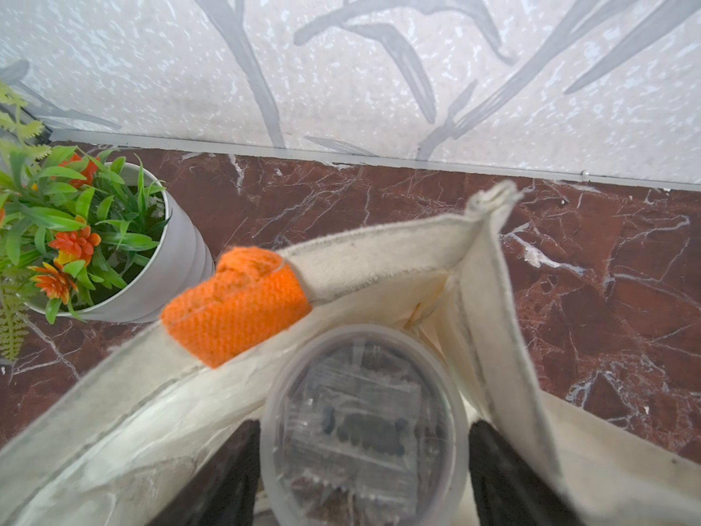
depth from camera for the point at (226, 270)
around 8.9 cm
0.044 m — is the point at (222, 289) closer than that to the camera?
no
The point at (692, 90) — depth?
around 27.3 cm
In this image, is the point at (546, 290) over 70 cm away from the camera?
no
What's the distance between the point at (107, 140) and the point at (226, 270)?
around 51.7 cm
